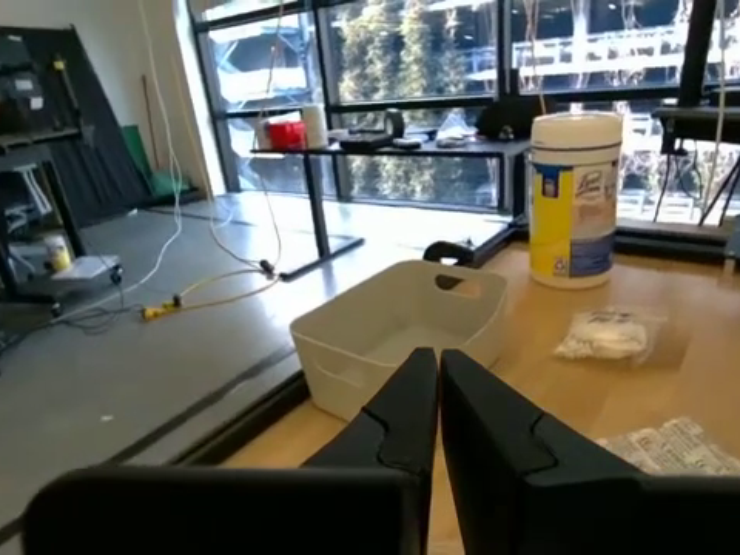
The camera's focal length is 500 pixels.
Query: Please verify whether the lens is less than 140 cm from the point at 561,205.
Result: Yes.
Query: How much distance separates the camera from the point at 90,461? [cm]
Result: 171.1 cm.
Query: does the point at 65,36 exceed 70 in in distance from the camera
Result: Yes.
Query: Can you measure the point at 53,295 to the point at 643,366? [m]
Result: 3.119 m.
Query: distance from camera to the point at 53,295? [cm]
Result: 283.4 cm.
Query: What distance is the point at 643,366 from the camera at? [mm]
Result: 470 mm.
